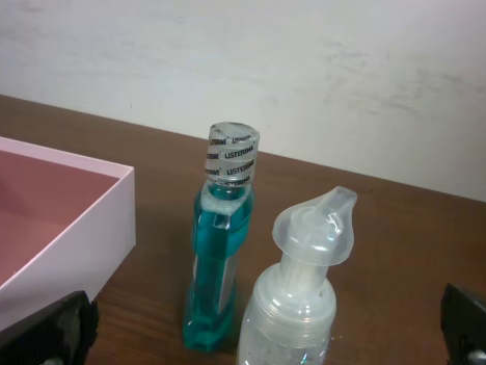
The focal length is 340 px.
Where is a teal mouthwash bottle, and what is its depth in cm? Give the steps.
Pixel: (225, 197)
Endpoints: (192, 231), (243, 241)
Size in the image = √((243 - 192)² + (241 - 231)²) = 52 px
Actual size ≈ 3.3 cm
Distance from the camera = focal length · actual size / size in the image = 340 · 3.3 / 52 = 21.6 cm
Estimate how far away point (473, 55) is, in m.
0.494
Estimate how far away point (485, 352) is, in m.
0.075
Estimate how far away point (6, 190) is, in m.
0.359
